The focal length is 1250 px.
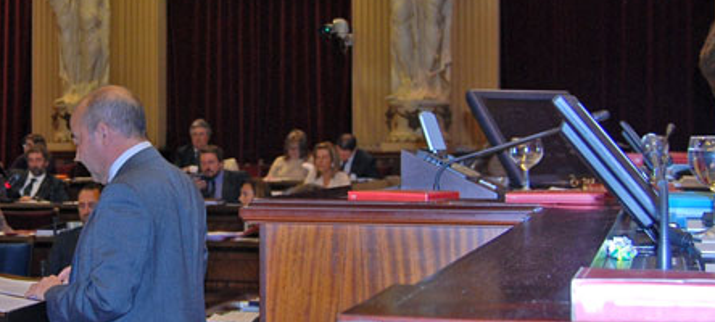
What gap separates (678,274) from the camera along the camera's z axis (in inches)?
37.9

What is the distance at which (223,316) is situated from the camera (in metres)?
4.16

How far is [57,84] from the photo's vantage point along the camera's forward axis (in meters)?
11.7

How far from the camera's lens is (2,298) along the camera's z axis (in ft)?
9.52

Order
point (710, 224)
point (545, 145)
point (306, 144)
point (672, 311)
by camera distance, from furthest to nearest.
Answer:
point (306, 144) → point (545, 145) → point (710, 224) → point (672, 311)

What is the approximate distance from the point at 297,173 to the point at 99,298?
7479mm

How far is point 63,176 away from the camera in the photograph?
11.1 metres

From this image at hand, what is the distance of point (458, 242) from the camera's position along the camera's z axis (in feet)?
8.24

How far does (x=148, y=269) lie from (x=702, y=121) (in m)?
9.51

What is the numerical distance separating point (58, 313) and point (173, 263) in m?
0.30

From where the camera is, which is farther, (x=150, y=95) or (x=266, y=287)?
(x=150, y=95)

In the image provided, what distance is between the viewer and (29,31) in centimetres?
1244

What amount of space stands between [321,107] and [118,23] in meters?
2.15

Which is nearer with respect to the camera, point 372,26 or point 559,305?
point 559,305

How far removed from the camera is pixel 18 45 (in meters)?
12.4

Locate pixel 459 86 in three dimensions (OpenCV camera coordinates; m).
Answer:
(0.90, -0.67, 11.50)

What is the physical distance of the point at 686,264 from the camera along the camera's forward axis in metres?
1.33

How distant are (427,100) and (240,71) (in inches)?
95.0

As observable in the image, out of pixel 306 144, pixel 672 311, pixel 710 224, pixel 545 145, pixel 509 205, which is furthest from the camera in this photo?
pixel 306 144

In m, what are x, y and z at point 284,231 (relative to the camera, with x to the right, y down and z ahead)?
(-0.15, 0.14, 2.60)

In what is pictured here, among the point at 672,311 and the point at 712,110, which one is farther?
the point at 712,110

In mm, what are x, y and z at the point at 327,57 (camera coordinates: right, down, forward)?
(-297, -1020, 12362)

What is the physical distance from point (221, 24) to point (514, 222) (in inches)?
409
